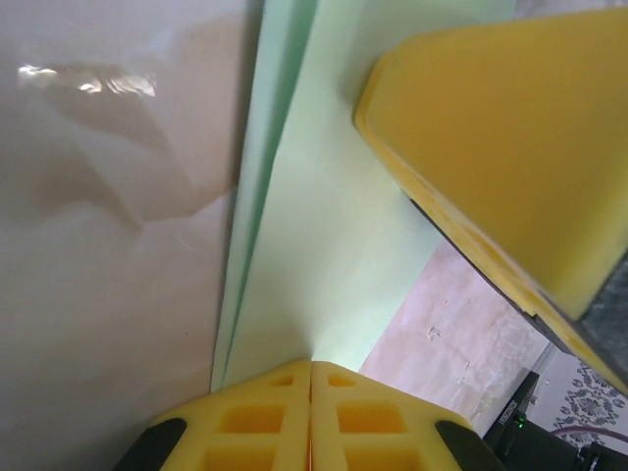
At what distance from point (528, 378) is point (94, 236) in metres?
0.519

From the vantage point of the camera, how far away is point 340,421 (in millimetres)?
70

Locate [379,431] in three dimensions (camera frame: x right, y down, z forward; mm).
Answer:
(14, 37, 73)

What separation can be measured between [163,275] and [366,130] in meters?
0.039

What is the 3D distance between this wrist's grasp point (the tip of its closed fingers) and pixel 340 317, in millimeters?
17

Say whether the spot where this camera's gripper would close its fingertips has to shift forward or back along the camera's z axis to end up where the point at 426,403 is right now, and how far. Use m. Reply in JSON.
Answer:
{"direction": "back", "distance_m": 0.024}

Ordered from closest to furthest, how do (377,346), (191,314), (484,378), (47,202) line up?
(47,202)
(191,314)
(377,346)
(484,378)

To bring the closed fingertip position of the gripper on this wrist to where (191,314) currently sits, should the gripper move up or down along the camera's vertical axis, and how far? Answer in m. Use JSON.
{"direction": "up", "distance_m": 0.022}

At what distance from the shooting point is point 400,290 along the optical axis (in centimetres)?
11.5

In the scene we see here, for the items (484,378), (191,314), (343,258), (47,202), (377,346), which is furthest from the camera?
(484,378)

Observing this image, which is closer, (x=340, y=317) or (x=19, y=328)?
(x=19, y=328)

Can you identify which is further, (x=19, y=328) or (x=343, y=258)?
(x=343, y=258)

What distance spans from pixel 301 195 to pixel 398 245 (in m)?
0.042

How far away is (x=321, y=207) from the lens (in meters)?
0.074

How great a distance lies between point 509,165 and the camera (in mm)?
42

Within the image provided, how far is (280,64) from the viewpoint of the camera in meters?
0.056

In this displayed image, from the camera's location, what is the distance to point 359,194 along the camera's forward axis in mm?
80

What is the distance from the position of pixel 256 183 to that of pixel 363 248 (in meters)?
0.037

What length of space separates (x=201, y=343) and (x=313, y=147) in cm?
3.9

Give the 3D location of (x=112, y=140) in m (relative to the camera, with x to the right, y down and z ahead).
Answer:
(-0.023, -0.012, 0.046)

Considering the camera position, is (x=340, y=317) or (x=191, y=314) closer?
(x=191, y=314)

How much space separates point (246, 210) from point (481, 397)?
0.284 meters

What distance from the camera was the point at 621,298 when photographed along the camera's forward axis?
3.4 centimetres

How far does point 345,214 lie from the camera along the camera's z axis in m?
0.080

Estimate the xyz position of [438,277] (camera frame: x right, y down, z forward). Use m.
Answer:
(0.046, 0.014, 0.137)

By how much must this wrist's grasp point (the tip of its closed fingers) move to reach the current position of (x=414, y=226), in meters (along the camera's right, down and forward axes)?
(0.028, -0.038, 0.009)

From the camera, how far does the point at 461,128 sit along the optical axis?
47 millimetres
